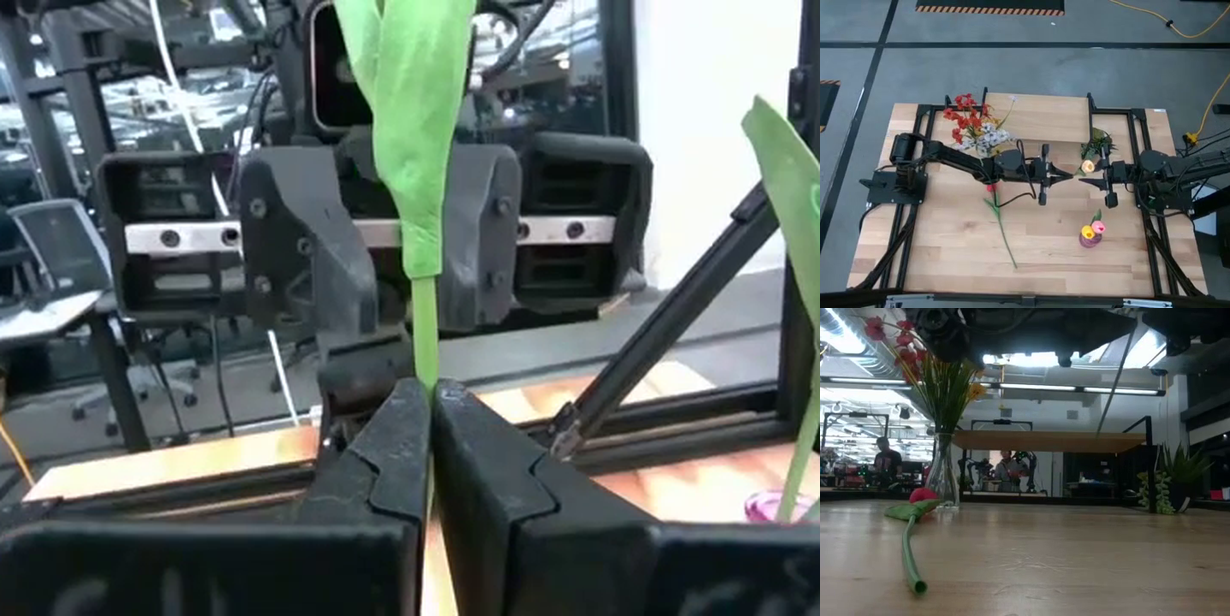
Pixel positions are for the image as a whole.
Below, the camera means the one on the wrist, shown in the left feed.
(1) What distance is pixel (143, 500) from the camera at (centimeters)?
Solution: about 50.1 centimeters
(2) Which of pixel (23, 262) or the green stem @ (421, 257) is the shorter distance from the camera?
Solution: the green stem @ (421, 257)
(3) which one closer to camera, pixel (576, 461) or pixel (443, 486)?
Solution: pixel (443, 486)
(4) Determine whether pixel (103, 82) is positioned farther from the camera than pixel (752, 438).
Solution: yep
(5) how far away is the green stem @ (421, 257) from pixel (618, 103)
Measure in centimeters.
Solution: about 365.3 centimeters
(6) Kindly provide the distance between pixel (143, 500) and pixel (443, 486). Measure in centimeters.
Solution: about 51.1 centimeters
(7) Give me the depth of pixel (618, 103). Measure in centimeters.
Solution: about 334.5 centimeters
